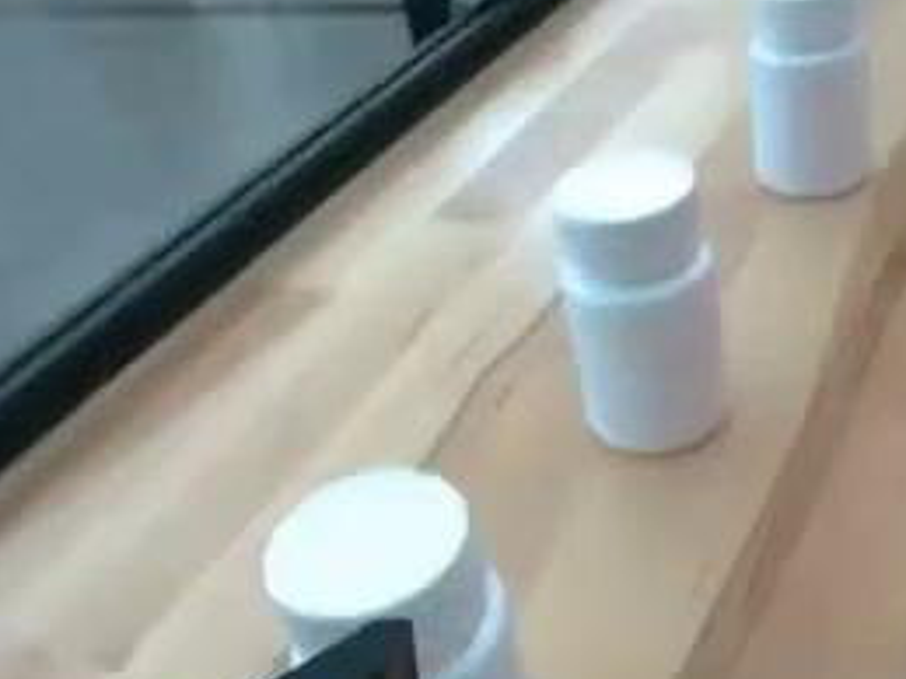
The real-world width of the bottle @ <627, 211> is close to 1.5 inches.
